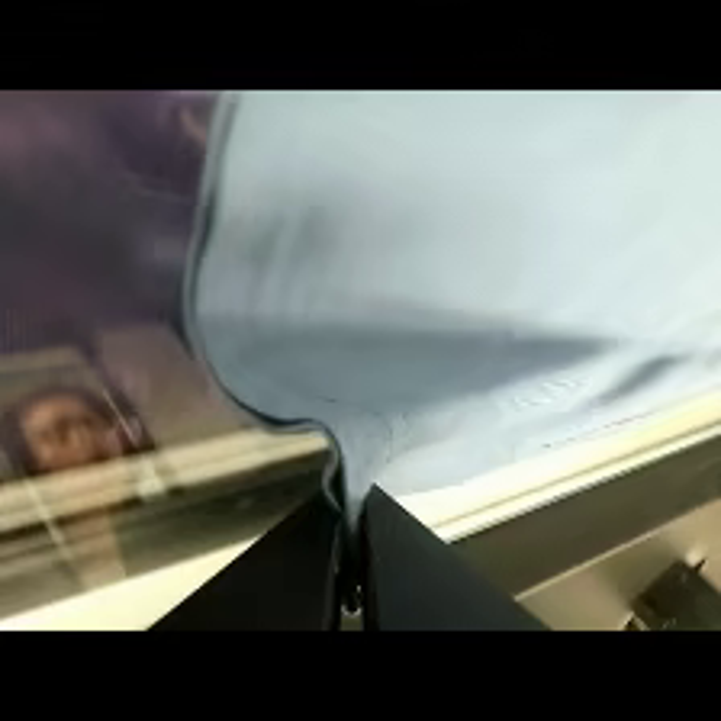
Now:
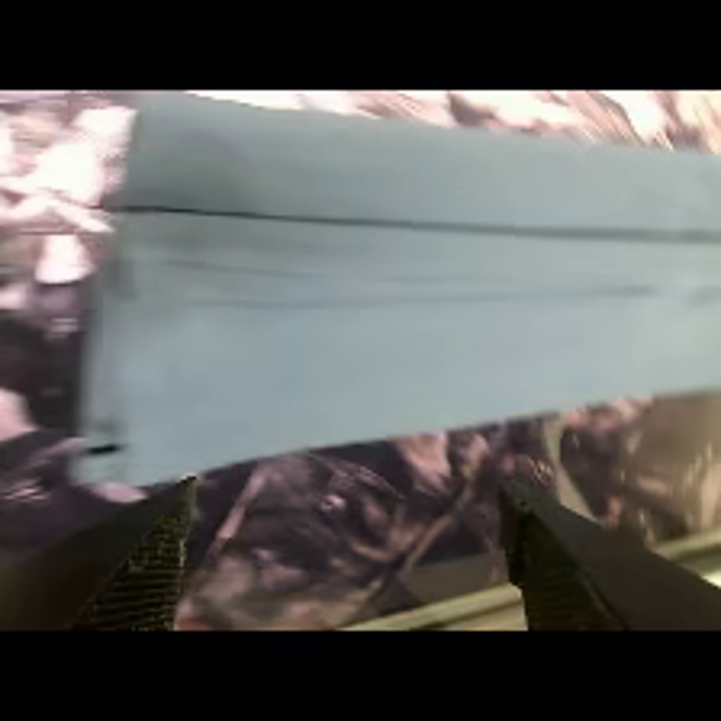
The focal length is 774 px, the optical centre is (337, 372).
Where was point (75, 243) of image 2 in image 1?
out of view
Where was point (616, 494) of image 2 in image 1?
out of view
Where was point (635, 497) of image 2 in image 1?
out of view
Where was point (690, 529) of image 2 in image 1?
out of view
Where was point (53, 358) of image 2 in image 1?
out of view
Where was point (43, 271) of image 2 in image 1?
out of view
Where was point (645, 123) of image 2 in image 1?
out of view
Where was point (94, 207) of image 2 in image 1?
out of view
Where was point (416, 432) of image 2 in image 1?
out of view
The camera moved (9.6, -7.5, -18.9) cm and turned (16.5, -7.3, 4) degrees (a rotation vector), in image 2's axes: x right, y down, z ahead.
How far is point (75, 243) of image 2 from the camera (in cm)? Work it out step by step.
Same point in image 1: out of view, so can't triangulate
Depth ≈ 31.7 cm
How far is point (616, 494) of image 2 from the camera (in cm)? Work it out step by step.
Same point in image 1: out of view, so can't triangulate
Depth ≈ 55.7 cm
